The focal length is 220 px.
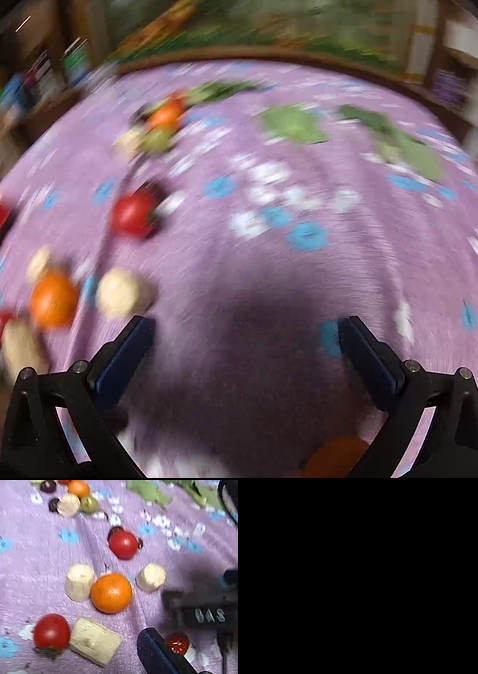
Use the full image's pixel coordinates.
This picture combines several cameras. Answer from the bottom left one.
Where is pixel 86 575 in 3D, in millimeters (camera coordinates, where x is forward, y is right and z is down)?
(199, -29, -2)

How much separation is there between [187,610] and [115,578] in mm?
69

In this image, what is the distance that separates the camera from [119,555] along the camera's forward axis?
25.2 centimetres

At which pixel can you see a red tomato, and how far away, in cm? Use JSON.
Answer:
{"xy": [51, 631], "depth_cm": 15.3}

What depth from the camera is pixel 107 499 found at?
35.9cm

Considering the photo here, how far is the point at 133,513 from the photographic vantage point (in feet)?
1.11

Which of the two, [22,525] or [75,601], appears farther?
[22,525]

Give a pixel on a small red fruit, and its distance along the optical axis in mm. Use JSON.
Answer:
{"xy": [177, 642], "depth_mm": 181}

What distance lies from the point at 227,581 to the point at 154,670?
211mm

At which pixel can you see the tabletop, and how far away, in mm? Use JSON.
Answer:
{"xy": [17, 531], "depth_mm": 266}

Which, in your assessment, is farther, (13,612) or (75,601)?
(75,601)

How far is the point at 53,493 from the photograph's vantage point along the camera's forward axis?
13.77 inches

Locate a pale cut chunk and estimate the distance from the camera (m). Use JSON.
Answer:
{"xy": [95, 641], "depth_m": 0.156}

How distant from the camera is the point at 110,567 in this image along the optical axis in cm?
23.3

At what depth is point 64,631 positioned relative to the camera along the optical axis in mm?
158

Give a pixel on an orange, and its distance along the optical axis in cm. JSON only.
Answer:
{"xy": [111, 593], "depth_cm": 18.9}

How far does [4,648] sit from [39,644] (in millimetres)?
37

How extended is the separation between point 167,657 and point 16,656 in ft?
0.41

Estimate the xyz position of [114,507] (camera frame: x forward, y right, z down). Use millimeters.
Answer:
(343, -4, -109)

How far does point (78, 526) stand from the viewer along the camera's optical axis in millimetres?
292

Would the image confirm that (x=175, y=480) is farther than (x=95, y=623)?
Yes

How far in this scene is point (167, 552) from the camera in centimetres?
28.6
